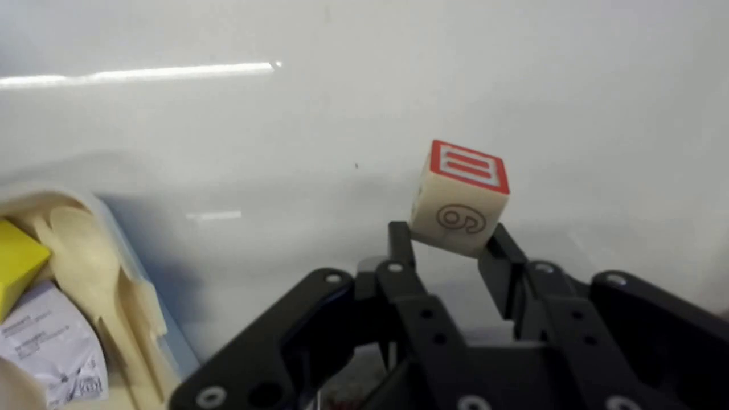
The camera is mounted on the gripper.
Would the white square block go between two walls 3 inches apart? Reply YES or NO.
YES.

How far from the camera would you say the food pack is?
The depth is 9.6 inches.

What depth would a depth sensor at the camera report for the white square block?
I'd estimate 5.7 inches.

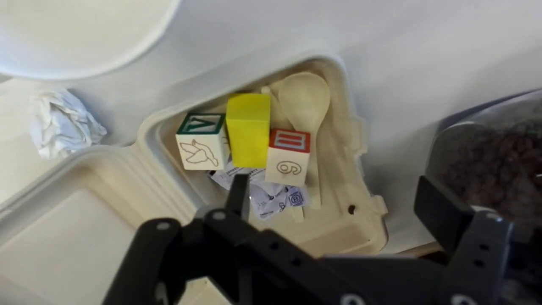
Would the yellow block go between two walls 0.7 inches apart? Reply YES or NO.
NO.

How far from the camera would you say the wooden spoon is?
The depth is 8.8 inches.

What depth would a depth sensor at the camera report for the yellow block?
I'd estimate 8.5 inches.

